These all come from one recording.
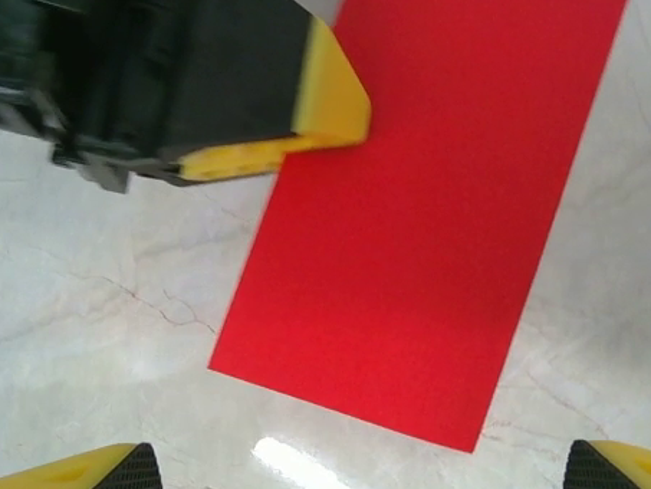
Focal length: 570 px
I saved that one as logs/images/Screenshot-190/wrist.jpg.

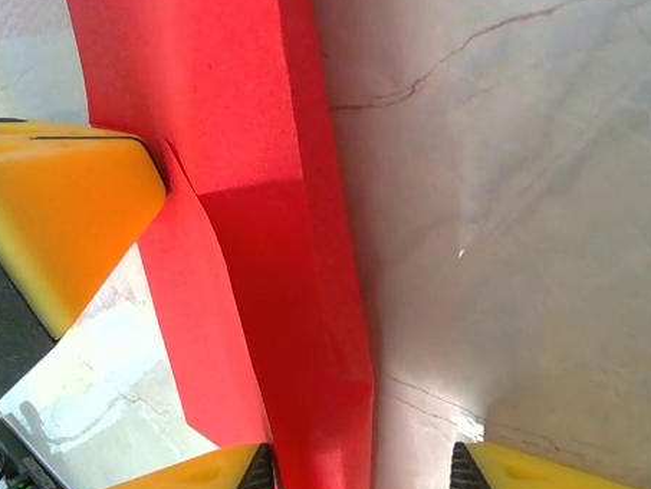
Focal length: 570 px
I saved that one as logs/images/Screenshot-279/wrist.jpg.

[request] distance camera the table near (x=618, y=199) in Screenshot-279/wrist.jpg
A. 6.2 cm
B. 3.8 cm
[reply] A
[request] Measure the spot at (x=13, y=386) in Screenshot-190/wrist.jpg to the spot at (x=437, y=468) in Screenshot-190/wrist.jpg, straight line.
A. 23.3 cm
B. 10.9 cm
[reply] A
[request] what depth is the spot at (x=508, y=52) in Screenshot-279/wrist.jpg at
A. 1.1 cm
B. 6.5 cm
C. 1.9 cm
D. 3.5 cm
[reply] B
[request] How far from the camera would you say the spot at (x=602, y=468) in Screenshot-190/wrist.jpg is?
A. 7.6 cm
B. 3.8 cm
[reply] A
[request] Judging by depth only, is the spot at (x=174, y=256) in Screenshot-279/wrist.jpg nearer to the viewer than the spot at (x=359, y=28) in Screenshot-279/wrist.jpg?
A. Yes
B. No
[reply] B
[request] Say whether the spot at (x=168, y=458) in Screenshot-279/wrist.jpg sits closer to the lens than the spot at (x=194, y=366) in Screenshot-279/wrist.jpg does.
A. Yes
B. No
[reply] B
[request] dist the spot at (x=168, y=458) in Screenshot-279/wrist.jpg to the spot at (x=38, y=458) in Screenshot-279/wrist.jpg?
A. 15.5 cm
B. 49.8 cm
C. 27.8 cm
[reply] C
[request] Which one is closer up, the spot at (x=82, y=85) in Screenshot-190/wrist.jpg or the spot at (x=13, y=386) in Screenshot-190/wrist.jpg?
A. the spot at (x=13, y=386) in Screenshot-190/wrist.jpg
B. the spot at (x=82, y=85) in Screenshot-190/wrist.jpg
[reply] B
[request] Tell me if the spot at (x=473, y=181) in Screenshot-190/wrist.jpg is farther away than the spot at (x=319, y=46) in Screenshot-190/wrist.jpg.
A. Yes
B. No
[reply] A
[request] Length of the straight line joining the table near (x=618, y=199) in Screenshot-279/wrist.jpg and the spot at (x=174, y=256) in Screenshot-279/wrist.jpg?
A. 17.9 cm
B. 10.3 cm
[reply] B
